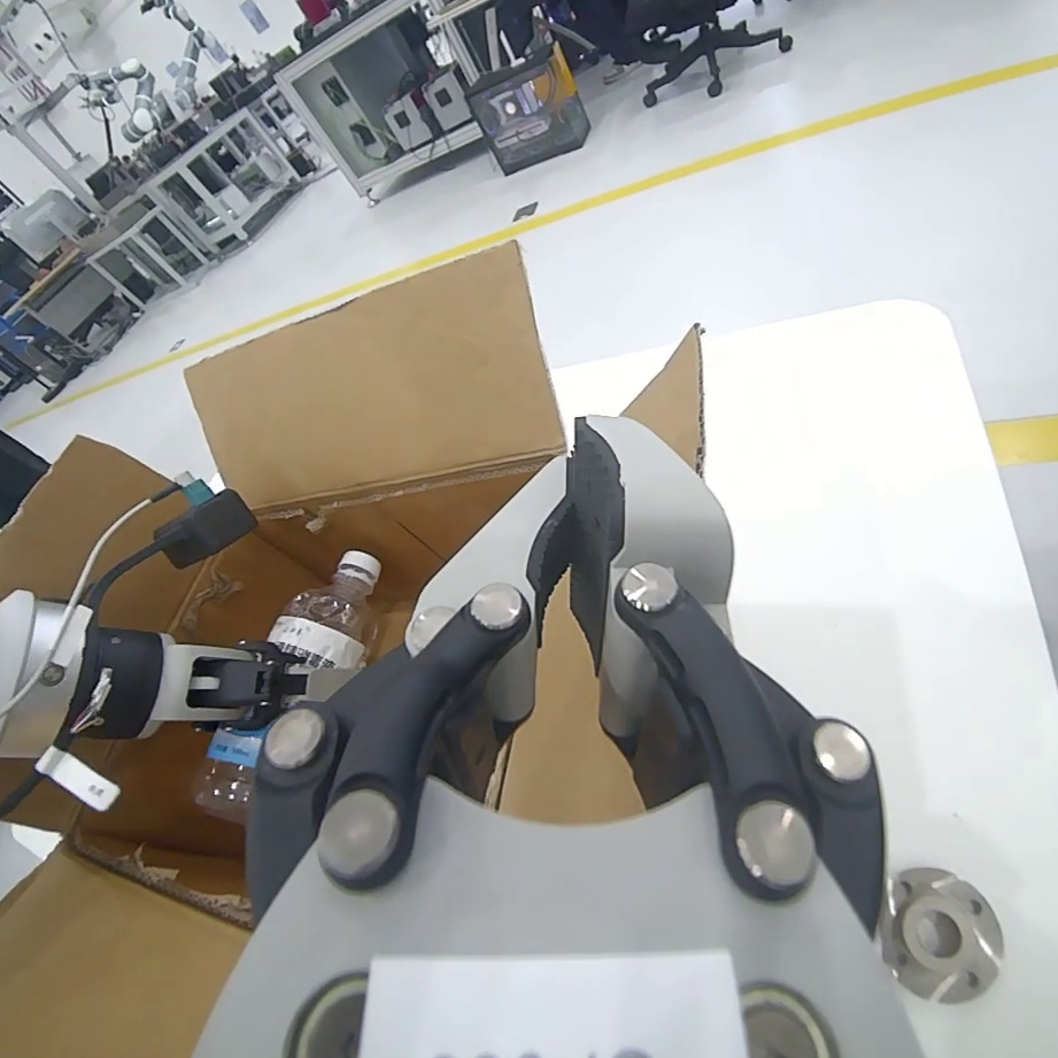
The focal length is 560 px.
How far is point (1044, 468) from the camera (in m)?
0.911
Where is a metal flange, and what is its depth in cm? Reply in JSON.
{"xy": [941, 933], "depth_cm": 23.3}
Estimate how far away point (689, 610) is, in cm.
8.5
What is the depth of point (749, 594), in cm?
38.4
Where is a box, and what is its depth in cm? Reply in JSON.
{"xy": [383, 381], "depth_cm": 34.8}
